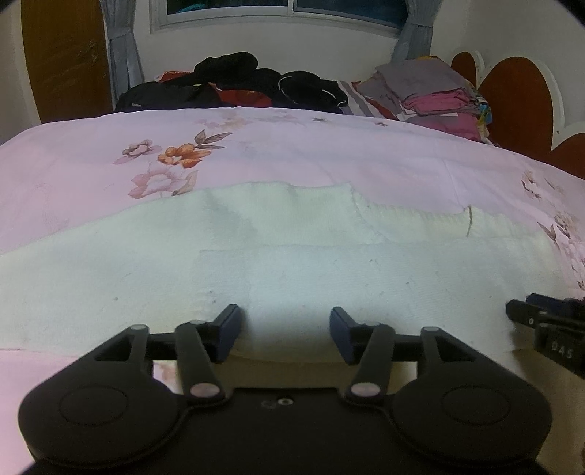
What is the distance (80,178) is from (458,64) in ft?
6.873

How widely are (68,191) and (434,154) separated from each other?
482 mm

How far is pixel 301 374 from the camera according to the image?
0.147 m

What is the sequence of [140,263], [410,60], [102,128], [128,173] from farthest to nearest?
1. [410,60]
2. [102,128]
3. [128,173]
4. [140,263]

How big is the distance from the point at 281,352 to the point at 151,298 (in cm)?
9.4

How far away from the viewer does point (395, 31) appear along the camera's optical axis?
128.4 centimetres

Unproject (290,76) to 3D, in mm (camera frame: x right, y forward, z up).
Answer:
(15, 987, 724)

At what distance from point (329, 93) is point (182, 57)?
1080mm

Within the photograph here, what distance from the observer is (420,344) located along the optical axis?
0.091 m

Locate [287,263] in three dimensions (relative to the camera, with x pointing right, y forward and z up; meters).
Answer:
(0.001, 0.195, -0.012)

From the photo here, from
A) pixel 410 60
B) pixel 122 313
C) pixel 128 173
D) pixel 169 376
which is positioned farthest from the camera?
pixel 410 60

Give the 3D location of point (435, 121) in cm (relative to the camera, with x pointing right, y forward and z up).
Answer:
(70.0, 103.9, 59.4)

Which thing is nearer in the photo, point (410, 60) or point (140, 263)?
point (140, 263)

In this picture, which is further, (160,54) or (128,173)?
(160,54)

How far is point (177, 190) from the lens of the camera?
238 mm

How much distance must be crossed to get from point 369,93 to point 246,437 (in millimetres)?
1656

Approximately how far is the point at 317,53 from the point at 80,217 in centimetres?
177.1

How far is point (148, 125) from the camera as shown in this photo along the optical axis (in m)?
0.330

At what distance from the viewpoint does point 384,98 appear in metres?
1.240

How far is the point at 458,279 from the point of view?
0.196 meters

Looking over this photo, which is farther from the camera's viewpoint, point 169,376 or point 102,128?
point 102,128

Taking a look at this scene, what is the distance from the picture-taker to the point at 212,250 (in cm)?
19.7

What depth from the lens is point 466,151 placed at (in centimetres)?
36.6
